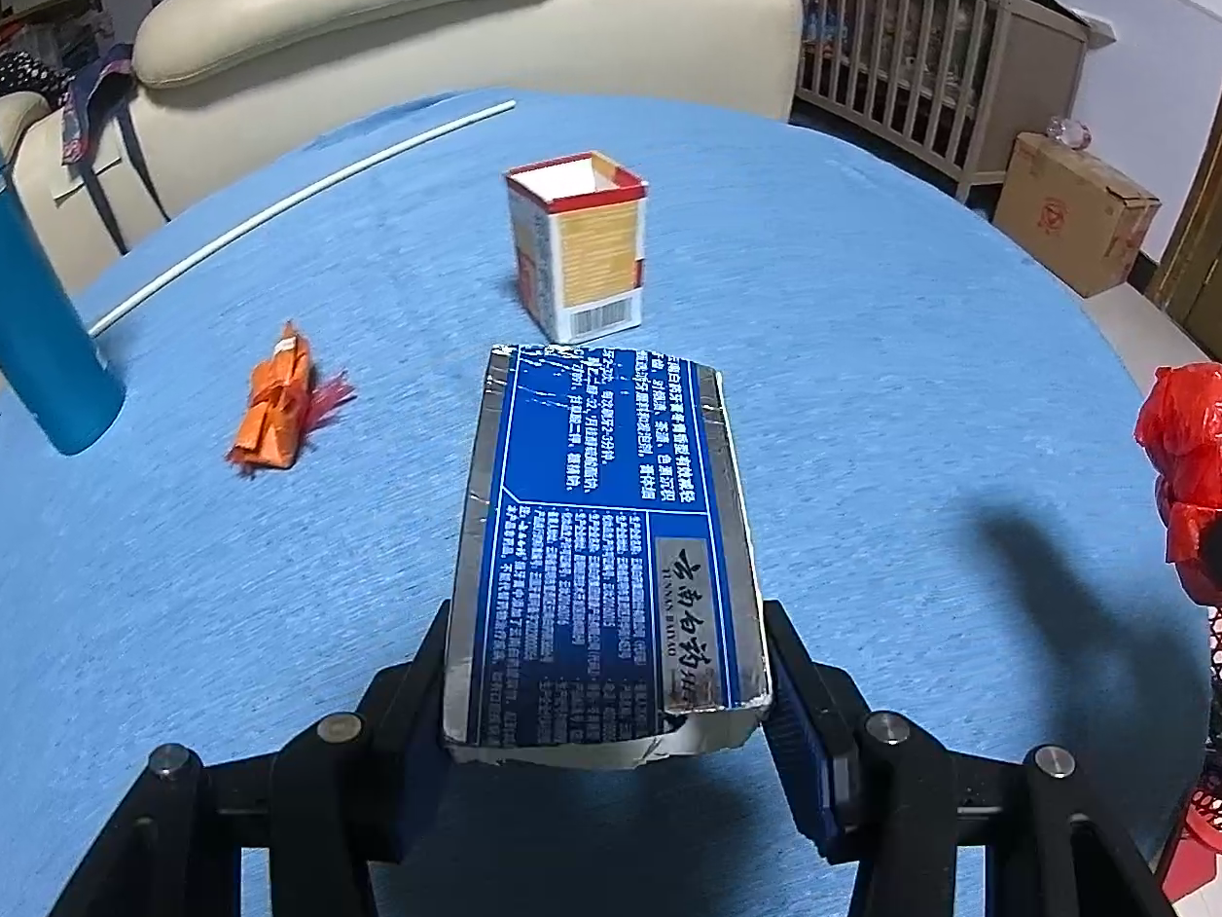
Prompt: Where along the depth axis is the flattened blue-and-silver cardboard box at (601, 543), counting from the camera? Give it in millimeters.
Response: It's about 107 millimeters away.

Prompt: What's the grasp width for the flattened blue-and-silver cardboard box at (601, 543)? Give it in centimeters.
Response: Somewhere near 5.4 centimeters.

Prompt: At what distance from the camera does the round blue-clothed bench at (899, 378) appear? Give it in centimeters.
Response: About 27.0 centimeters.

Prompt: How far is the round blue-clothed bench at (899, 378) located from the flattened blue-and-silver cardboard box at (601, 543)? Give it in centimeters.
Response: 22.6 centimeters

